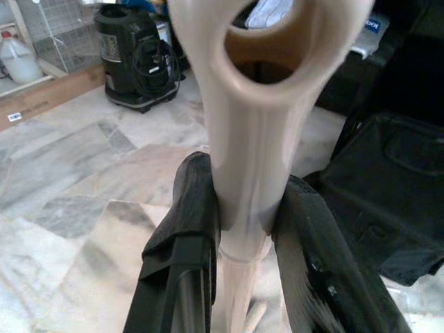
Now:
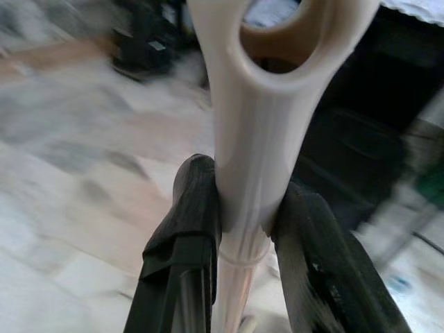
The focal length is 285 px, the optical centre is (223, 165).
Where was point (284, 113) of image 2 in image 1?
moved
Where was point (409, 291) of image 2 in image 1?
out of view
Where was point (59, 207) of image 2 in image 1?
[55, 286]
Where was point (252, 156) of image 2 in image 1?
moved
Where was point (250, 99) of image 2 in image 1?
moved
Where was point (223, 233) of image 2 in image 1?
moved
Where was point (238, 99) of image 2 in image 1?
moved
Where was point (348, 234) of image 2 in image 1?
on the gripper
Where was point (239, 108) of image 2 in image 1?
moved
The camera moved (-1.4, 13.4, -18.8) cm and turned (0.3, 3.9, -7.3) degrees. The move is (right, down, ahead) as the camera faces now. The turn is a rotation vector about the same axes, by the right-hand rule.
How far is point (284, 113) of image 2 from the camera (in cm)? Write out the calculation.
Same point in image 1: it moved, so can't triangulate
Depth ≈ 5.9 cm
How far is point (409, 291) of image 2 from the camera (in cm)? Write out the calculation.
Same point in image 1: out of view, so can't triangulate
Depth ≈ 92.7 cm
